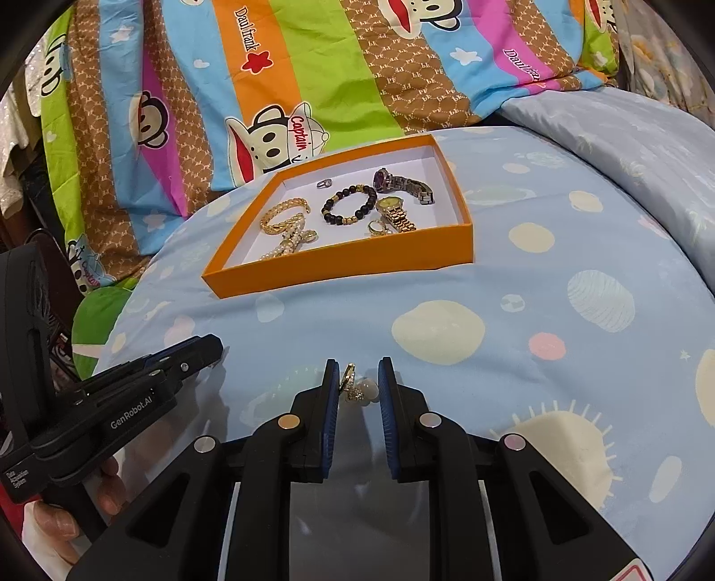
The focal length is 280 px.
The distance from the camera to the spot at pixel (353, 303) is 17.5 cm.
The distance between the camera and the spot at pixel (145, 437) comes out to 14.9 cm.
Seen from the camera, the spot at pixel (595, 300) lies at a depth of 11.8 cm.
Of the spot at pixel (347, 502) and the spot at pixel (211, 127), the more remote from the camera is the spot at pixel (211, 127).
Between the spot at pixel (452, 438) and the spot at pixel (366, 139), the greater distance from the camera belongs to the spot at pixel (366, 139).
